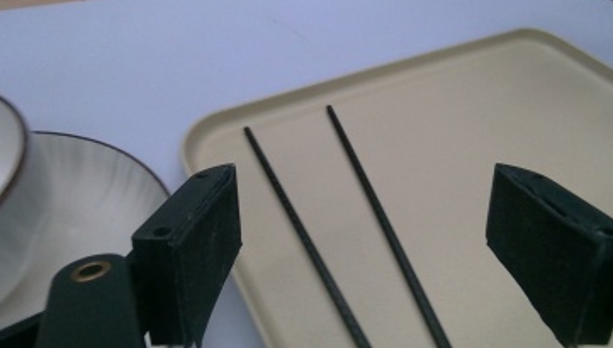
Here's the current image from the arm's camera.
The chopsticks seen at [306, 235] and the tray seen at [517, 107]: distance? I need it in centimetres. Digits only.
21.2
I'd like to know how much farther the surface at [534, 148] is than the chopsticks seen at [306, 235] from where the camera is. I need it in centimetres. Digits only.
6.0
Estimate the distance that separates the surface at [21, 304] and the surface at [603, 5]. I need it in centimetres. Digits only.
63.3
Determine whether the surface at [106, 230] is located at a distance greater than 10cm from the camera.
yes
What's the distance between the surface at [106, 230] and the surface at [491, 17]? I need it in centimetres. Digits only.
42.2
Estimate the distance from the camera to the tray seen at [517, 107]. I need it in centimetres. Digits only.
29.0
